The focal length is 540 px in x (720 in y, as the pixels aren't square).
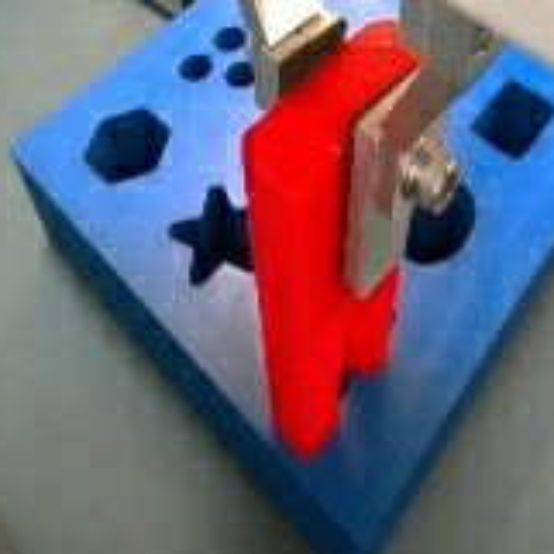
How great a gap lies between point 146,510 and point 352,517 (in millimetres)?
102

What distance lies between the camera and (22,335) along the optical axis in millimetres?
287

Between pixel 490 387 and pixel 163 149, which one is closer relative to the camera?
pixel 490 387

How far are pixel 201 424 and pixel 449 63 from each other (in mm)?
188

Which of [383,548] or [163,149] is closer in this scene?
[383,548]

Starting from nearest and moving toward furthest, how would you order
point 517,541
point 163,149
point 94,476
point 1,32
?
1. point 517,541
2. point 94,476
3. point 163,149
4. point 1,32

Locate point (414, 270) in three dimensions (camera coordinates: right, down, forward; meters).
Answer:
(0.059, -0.002, 0.231)

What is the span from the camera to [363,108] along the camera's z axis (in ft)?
0.420

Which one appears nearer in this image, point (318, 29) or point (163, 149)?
point (318, 29)

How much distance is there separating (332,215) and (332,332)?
37 millimetres

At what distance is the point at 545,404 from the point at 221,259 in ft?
0.545

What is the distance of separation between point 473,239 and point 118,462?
7.05 inches

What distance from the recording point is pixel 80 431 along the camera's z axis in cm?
25.8

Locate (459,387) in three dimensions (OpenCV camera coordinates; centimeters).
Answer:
(7.0, 3.2, 20.3)

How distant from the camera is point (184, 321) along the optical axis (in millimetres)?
225

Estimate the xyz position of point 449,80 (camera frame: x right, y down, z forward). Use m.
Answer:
(0.033, -0.028, 0.104)

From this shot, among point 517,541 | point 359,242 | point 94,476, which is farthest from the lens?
point 94,476

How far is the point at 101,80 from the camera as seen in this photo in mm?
304

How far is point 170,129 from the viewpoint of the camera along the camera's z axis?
0.283 metres

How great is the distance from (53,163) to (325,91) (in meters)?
0.188

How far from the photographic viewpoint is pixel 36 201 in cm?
29.6

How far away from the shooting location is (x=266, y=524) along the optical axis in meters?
0.231

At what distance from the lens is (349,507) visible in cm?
18.3
